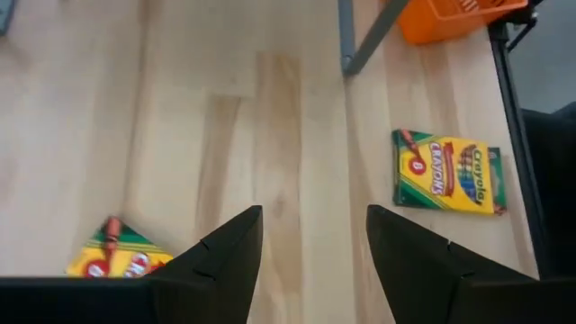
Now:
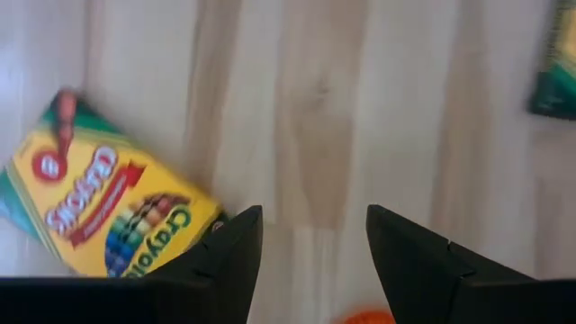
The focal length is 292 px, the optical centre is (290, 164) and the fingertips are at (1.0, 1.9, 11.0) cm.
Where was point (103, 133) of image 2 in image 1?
[139, 245]
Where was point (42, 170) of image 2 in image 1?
[90, 275]
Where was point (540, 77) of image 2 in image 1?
[395, 187]
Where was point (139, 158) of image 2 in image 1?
[164, 259]
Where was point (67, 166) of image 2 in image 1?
[109, 270]
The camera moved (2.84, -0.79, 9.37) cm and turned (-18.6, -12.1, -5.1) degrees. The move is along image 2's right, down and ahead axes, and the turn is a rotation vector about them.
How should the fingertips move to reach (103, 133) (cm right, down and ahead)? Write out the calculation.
Same point in image 1: (139, 245)
Lens distortion: small
With the camera's turn undone = (139, 245) rotated by (18.6, 12.1, 5.1) degrees = (212, 136)
Parallax in x = 212 - 103 = 109 px
Pixels from centre = 212 - 290 = -78 px
Depth = (focal length × move right - pixels from centre × move ahead) / parallax = (292 × 2.84 - (-78) × 9.37) / 109 = (829.28 - (-730.86)) / 109 = 1560.14 / 109 = 14.3 cm
Right of the camera = (x - centre x) × depth / focal length = (103 - 290) × 14.3 / 292 = -9.2 cm
Down from the camera = (y - centre y) × depth / focal length = (133 - 164) × 14.3 / 292 = -1.5 cm
From the fingertips = (right, down, depth) - fingertips = (-9.2, -1.5, 14.3) - (1.0, 1.9, 11.0) = (-10.2, -3.4, 3.3) cm
Would closing now pinch that exact spot? no
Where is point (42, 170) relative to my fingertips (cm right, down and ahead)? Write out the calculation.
Same point in image 1: (90, 275)
Lens distortion: small
With the camera's turn undone = (90, 275) rotated by (18.6, 12.1, 5.1) degrees = (174, 156)
Parallax in x = 174 - 42 = 132 px
Pixels from centre = 174 - 290 = -116 px
Depth = (focal length × move right - pixels from centre × move ahead) / parallax = (292 × 2.84 - (-116) × 9.37) / 132 = (829.28 - (-1086.92)) / 132 = 1916.2 / 132 = 14.5 cm
Right of the camera ≈ -12.5 cm
Down from the camera ≈ 0.3 cm
From the fingertips = (right, down, depth) - fingertips = (-12.5, 0.3, 14.5) - (1.0, 1.9, 11.0) = (-13.5, -1.6, 3.5) cm
Would closing now pinch that exact spot? no
